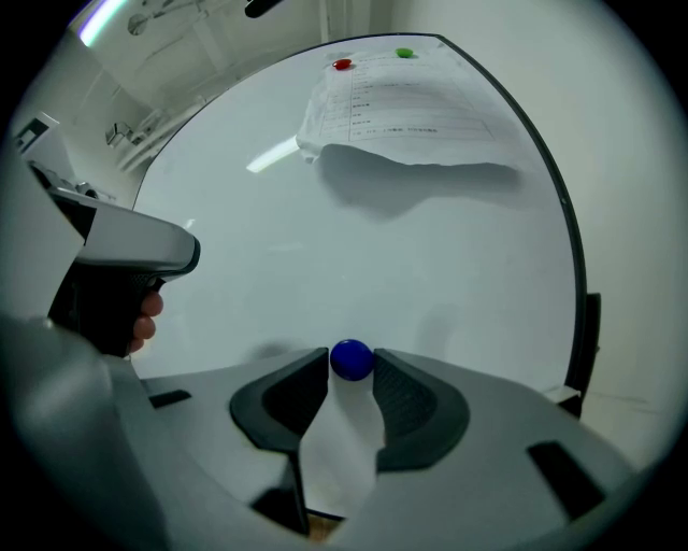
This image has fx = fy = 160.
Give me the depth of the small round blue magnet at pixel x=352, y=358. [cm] ~10.7 cm
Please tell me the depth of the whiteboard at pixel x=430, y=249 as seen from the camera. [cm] ~10.3 cm
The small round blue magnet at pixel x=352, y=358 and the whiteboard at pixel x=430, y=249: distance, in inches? ~3.7 in
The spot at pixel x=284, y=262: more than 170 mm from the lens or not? no
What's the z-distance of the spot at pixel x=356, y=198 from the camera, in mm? ~118 mm
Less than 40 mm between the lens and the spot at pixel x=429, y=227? no
